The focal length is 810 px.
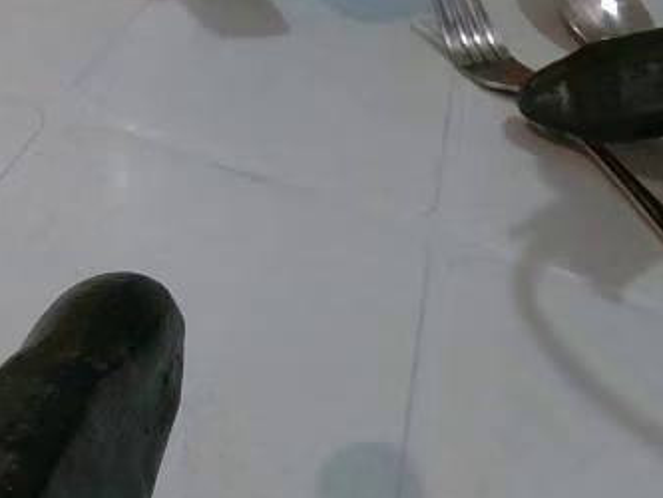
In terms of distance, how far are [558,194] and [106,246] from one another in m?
0.122

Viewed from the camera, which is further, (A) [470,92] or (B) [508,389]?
(A) [470,92]

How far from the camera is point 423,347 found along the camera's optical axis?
0.593 ft

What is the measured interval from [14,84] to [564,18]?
0.626ft

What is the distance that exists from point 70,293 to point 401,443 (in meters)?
0.086

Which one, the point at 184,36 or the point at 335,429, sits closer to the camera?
the point at 335,429

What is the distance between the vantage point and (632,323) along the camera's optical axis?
193 millimetres

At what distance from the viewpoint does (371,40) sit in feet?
0.927

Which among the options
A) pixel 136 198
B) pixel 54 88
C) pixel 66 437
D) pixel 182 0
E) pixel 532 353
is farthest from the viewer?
pixel 182 0

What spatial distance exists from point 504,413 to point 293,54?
0.149 m

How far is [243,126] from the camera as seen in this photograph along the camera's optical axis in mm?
238

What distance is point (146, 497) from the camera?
0.093 meters

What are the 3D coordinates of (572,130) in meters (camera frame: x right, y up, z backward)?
(0.072, 0.036, -0.242)

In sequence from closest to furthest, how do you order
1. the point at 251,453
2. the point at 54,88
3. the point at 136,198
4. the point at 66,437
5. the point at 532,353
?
the point at 66,437
the point at 251,453
the point at 532,353
the point at 136,198
the point at 54,88

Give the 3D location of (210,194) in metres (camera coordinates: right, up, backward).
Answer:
(-0.031, 0.014, -0.213)

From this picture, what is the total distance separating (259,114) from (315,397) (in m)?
0.104

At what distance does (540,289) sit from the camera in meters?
0.199

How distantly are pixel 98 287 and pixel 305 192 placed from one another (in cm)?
12.5

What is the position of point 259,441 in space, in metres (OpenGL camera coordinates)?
(-0.014, -0.037, -0.158)

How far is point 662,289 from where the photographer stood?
8.00 inches

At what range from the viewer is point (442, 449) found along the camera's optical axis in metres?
0.161

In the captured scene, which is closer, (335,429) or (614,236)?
(335,429)

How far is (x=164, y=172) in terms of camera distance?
0.218m
